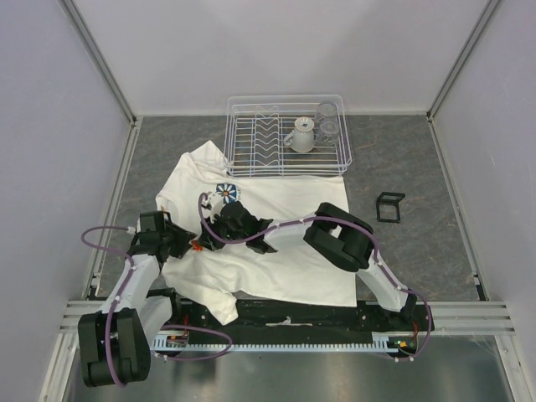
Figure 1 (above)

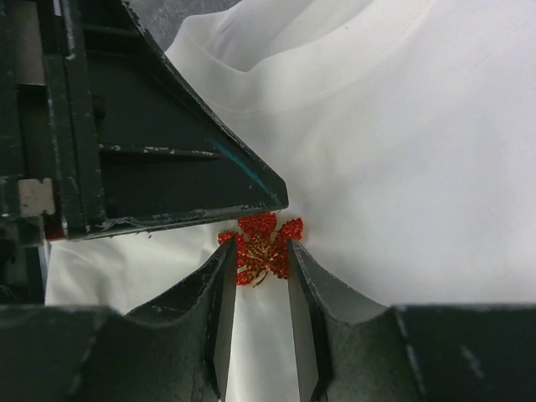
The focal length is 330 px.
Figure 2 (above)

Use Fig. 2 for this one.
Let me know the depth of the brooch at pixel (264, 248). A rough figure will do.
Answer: approx. 17 cm
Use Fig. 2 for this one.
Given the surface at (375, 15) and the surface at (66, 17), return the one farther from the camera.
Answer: the surface at (375, 15)
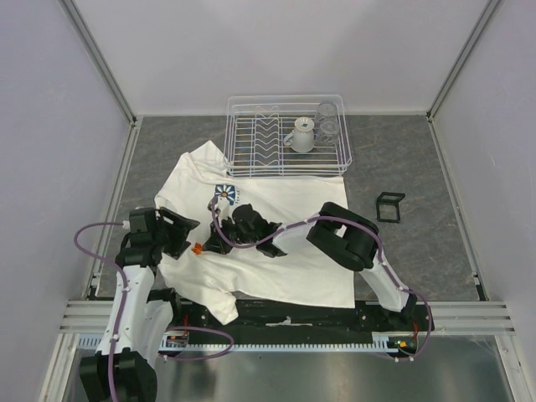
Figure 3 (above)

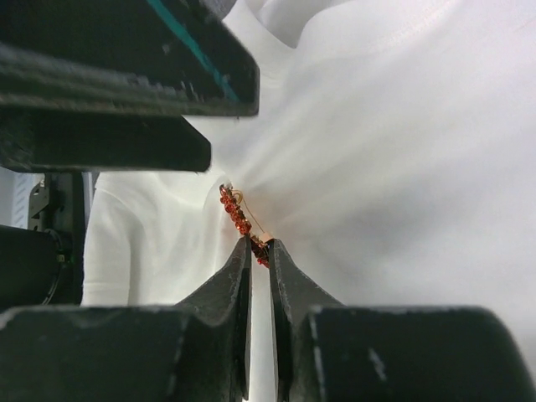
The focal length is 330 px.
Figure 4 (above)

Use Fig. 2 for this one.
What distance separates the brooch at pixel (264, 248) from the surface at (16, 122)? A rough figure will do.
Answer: approx. 11 cm
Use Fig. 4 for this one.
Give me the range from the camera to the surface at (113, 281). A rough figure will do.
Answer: approx. 20 cm
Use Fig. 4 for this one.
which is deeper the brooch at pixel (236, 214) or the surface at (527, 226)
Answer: the brooch at pixel (236, 214)
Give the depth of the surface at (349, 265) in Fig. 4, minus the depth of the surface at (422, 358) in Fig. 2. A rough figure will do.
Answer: 12 cm
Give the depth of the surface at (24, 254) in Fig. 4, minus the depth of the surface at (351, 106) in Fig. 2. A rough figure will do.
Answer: 6 cm
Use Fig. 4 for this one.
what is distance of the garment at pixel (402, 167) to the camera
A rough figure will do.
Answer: approx. 15 cm
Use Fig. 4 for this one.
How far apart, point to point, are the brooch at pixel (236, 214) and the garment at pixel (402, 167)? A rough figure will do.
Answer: approx. 8 cm
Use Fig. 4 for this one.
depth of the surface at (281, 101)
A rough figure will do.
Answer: approx. 18 cm
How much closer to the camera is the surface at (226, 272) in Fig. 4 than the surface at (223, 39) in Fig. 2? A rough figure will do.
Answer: 10 cm
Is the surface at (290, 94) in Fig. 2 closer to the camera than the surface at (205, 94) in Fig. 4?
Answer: no
